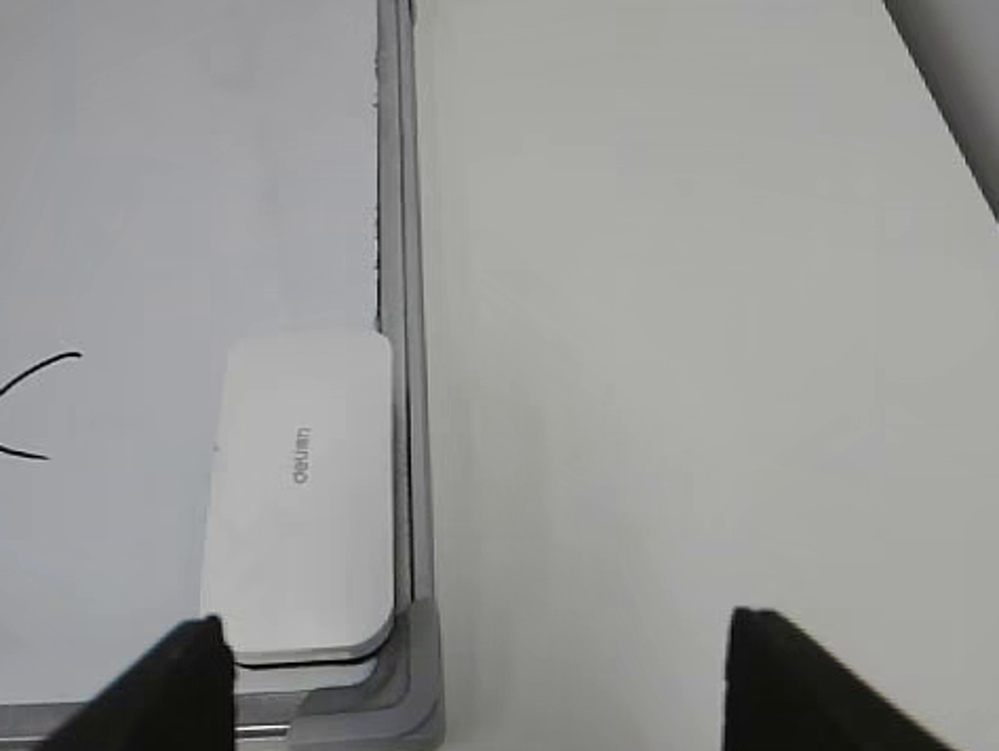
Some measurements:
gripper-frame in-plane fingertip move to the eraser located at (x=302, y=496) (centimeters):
left 5.3; down 7.7
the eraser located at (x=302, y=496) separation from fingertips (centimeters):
22.8
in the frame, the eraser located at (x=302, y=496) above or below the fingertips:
above
